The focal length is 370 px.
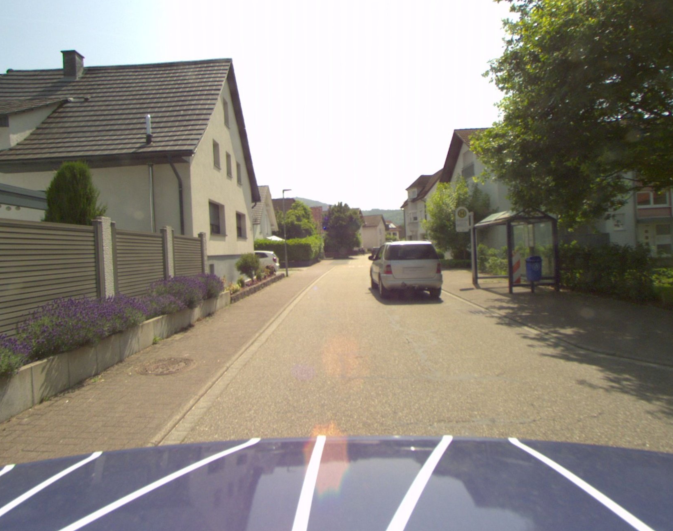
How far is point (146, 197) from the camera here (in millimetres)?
11155

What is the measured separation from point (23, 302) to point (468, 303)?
32.9ft

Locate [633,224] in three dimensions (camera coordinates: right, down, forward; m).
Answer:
(17.92, -2.51, 23.31)

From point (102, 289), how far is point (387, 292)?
699 centimetres

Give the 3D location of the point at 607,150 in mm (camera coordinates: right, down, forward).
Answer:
(5768, -2481, 8136)

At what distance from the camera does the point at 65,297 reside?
199 inches

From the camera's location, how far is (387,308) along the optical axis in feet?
34.3

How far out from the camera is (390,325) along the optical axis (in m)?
8.26

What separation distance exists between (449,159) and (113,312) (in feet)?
93.4

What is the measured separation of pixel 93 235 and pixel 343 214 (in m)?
48.6

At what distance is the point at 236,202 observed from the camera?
55.0 feet

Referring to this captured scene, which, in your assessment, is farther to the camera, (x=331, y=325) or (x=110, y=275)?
(x=331, y=325)

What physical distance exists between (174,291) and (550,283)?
10320mm

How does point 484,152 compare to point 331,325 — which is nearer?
point 331,325

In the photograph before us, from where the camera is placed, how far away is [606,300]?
1006 cm

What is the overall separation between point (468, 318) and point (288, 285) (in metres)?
9.57

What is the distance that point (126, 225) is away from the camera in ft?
36.6

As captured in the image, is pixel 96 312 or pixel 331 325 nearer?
pixel 96 312

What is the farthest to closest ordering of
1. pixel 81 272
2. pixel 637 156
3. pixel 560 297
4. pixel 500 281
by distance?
pixel 500 281 > pixel 560 297 > pixel 637 156 > pixel 81 272

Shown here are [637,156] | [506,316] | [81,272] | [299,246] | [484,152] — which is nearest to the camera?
[81,272]

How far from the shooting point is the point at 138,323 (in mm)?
5441

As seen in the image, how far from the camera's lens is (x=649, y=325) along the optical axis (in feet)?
23.8

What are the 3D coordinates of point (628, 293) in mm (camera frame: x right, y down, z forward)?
(6941, 656, 9259)
